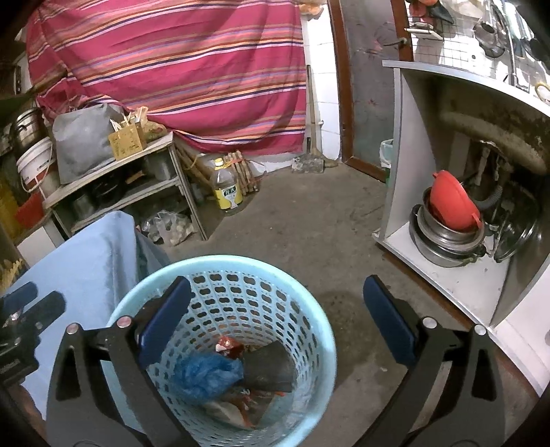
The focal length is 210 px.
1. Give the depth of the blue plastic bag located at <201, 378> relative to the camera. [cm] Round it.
Approximately 22 cm.
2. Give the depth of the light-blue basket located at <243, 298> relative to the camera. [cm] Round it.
Approximately 28 cm.
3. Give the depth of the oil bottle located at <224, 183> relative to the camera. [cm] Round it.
Approximately 118 cm.
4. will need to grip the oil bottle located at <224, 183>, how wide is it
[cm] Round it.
Something like 15 cm.
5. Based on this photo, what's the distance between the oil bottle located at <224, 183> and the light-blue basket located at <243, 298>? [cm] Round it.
About 98 cm, straight-line.
